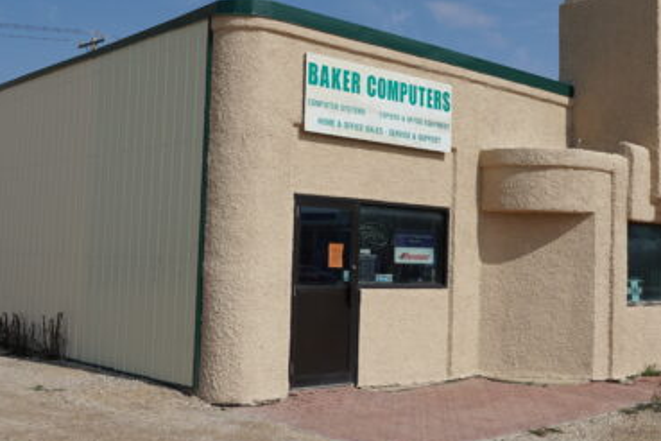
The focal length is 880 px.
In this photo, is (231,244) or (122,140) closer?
(231,244)

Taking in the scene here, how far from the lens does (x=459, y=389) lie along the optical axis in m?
12.3

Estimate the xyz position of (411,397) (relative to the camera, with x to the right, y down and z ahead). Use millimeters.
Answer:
(1078, 2337, 11699)

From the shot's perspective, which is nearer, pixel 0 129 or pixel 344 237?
pixel 344 237

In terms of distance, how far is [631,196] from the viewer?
13746 mm

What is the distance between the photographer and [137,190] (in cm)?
1243

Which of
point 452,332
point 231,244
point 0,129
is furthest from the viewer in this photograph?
point 0,129

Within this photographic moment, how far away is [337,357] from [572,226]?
425cm

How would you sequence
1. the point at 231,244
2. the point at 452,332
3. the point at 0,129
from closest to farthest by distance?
the point at 231,244 < the point at 452,332 < the point at 0,129

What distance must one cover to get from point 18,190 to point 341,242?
23.3 feet

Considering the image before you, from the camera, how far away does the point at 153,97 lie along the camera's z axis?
12210mm

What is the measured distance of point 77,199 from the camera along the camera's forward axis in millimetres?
13935

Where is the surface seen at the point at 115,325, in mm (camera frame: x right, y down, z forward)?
(-3001, 1464, 12759)

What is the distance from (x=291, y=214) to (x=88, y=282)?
13.3 feet

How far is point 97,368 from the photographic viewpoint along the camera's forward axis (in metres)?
13.1

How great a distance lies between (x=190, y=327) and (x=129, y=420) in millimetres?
1702

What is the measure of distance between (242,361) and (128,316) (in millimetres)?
2603

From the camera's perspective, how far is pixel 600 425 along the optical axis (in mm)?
10155

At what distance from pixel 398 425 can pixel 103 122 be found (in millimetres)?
6648

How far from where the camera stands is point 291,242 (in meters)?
11.0

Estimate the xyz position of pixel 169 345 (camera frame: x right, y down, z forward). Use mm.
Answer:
(-2038, 1581, 11520)

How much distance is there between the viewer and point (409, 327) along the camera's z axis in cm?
1236

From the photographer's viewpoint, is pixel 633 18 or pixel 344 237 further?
pixel 633 18
